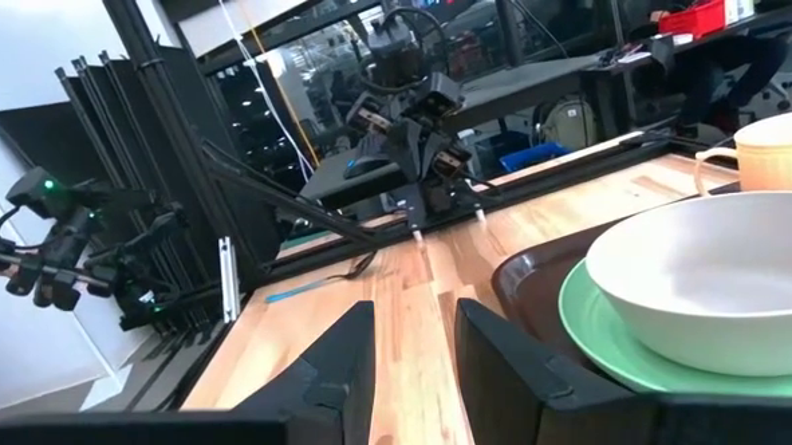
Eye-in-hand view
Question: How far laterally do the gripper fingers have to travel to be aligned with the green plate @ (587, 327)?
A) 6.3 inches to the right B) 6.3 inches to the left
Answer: A

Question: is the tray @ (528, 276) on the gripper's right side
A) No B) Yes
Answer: B

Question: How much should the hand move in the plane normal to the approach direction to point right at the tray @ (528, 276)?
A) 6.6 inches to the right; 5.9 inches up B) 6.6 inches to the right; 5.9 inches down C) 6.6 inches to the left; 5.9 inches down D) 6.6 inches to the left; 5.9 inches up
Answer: B

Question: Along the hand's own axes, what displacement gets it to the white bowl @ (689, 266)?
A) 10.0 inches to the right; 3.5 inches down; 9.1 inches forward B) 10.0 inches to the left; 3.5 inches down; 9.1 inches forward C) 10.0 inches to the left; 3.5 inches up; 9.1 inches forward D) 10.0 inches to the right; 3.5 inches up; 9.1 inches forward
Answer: A

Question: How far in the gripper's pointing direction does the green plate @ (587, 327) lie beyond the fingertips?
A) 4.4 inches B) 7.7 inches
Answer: B

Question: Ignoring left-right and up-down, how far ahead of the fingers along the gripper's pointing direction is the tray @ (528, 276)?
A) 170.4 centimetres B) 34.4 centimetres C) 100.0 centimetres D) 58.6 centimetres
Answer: B

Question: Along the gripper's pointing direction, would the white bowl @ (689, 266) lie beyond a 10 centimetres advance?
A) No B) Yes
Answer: B

